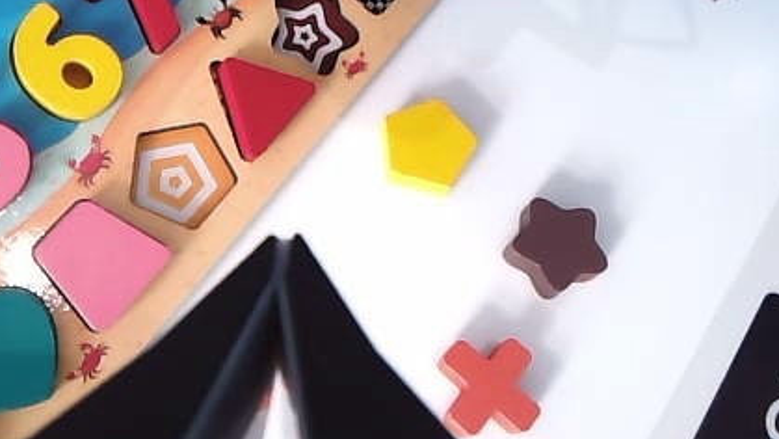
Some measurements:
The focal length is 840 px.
the star-shaped cut-out at 554,248 width estimate: 33 mm
the star-shaped cut-out at 554,248 distance from lens: 302 mm
